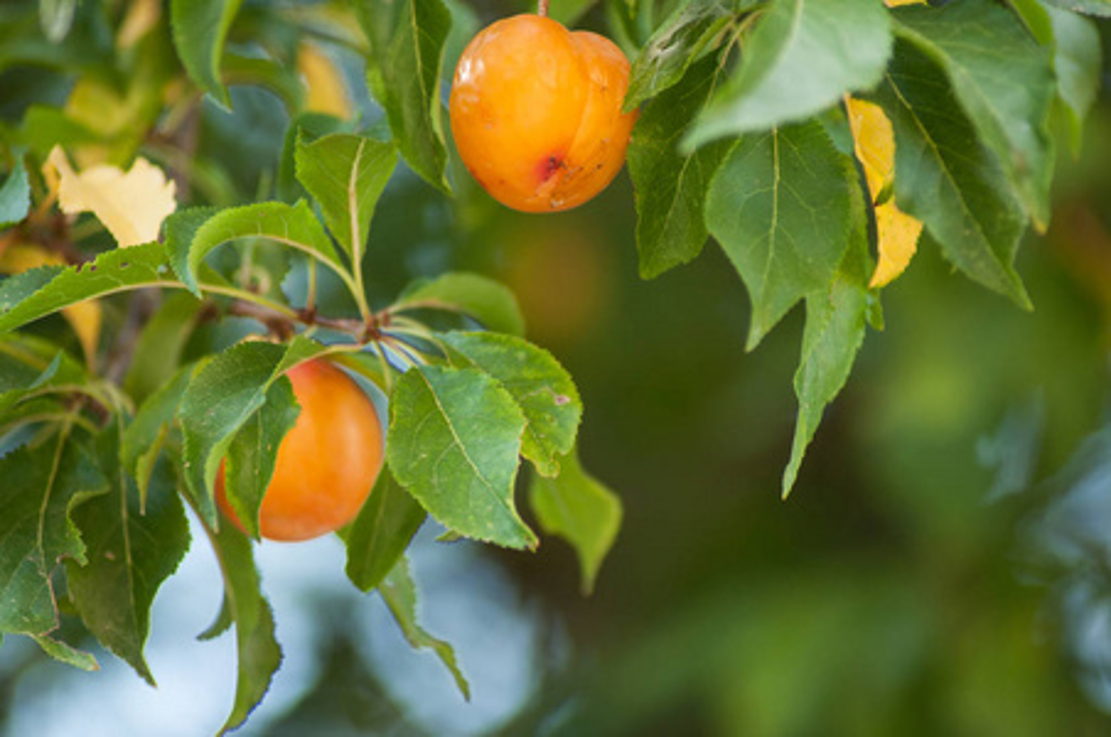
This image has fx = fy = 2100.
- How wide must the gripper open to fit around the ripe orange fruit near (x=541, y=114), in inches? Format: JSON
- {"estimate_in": 1.3}
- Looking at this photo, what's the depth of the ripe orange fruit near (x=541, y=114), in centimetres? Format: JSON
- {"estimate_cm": 35.1}
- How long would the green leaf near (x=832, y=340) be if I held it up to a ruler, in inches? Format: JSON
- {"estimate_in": 2.0}
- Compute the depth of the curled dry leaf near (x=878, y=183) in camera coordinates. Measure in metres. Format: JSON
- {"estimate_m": 0.349}
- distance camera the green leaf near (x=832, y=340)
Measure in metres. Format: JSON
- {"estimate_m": 0.340}
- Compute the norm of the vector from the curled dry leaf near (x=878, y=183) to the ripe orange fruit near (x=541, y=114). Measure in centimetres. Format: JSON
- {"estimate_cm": 5.7}
